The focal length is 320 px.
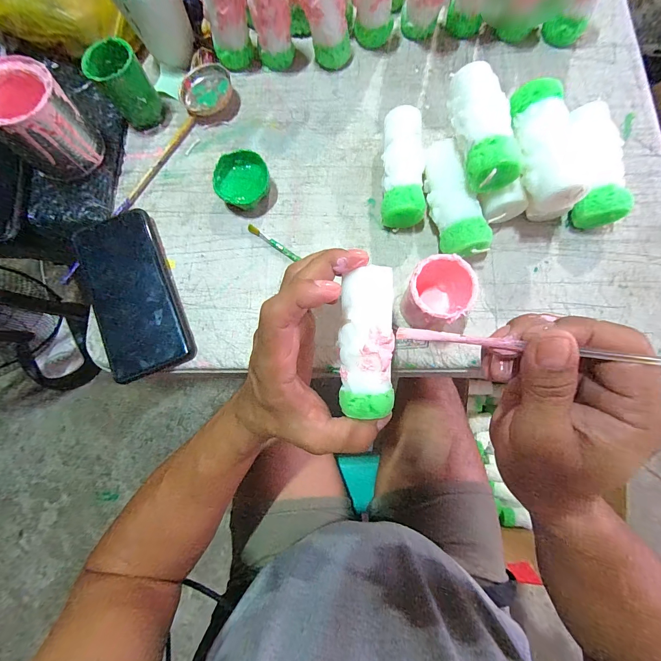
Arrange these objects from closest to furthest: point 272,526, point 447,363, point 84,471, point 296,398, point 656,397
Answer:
point 656,397
point 296,398
point 447,363
point 272,526
point 84,471

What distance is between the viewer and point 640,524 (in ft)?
3.163

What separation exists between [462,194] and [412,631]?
0.361 metres

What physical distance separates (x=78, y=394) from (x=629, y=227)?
1.399 meters

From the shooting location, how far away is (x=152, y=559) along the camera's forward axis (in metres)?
0.281

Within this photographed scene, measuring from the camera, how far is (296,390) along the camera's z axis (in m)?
0.219

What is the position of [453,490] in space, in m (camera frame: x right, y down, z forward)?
(0.182, 0.237, 0.474)

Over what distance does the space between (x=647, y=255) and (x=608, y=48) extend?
9.93 inches

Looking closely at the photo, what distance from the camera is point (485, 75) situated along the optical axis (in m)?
0.275

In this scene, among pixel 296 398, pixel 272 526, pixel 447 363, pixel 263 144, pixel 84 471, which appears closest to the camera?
pixel 296 398

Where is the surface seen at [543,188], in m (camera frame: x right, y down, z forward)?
(0.175, -0.117, 0.262)

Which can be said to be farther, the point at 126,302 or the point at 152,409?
the point at 152,409

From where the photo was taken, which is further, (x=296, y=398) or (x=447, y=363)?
(x=447, y=363)

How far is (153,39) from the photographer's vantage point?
338 millimetres

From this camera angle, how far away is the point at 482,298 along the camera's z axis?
307 mm

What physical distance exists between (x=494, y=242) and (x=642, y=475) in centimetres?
114.0

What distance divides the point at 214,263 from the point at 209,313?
51 millimetres

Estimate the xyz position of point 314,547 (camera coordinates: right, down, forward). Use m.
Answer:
(-0.018, 0.244, 0.359)

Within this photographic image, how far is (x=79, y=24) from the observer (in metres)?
0.333

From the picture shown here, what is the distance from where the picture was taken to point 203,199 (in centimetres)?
33.6

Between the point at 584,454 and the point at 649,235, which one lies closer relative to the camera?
the point at 584,454

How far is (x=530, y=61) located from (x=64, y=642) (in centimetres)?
69.8

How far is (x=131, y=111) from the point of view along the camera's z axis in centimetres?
33.5
